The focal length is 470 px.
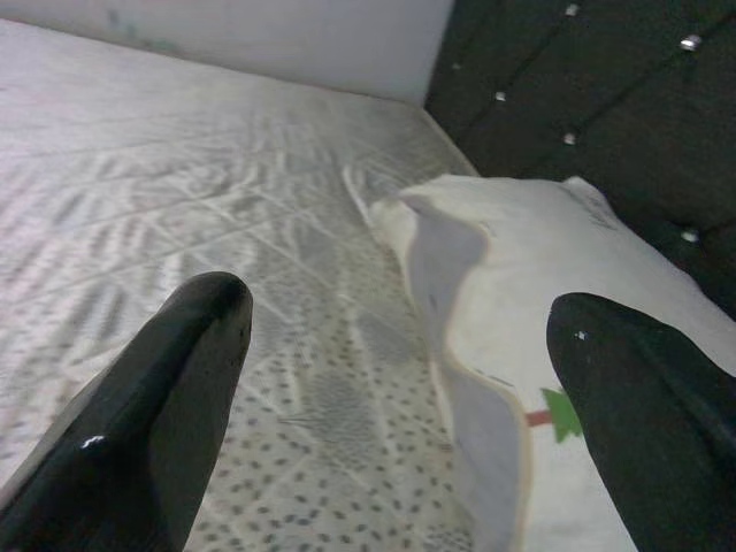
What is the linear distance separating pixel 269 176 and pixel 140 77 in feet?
1.566

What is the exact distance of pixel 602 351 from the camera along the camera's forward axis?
0.084 meters

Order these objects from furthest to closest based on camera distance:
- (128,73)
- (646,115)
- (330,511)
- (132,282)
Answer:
(128,73), (646,115), (132,282), (330,511)

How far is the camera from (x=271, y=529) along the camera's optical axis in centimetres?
33.9

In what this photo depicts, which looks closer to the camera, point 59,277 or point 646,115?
point 59,277

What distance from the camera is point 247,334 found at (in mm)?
101

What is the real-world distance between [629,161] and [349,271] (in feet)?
1.389

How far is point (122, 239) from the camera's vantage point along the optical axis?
55.7 centimetres

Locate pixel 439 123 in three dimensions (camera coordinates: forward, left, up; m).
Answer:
(1.242, -0.177, 0.407)

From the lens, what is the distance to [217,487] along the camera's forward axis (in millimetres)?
352

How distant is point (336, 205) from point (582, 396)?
2.280ft

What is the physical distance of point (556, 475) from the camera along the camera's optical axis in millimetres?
308

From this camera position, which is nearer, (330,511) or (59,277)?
(330,511)

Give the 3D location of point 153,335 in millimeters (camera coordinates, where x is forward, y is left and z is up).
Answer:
(72, 34, -9)

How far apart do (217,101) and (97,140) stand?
1.090 feet

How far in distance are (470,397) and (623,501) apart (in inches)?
12.55

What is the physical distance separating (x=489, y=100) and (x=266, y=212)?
59.6cm

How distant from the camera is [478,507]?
1.121 ft

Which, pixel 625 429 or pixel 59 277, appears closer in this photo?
pixel 625 429

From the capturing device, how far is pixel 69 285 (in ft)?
1.564

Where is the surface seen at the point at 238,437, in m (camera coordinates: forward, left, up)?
(0.390, 0.112, -0.133)

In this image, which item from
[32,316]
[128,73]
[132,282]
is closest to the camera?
[32,316]

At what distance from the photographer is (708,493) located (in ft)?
0.198
